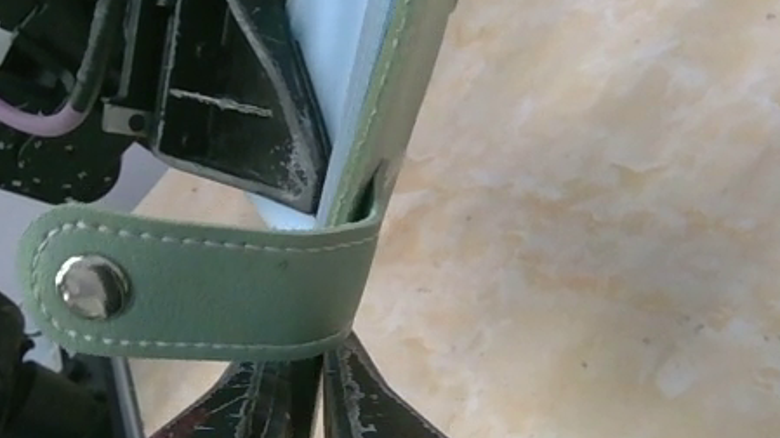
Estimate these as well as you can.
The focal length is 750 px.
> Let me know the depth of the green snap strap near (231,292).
0.099 meters.
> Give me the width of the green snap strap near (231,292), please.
The green snap strap near (231,292): about 0.019 meters.
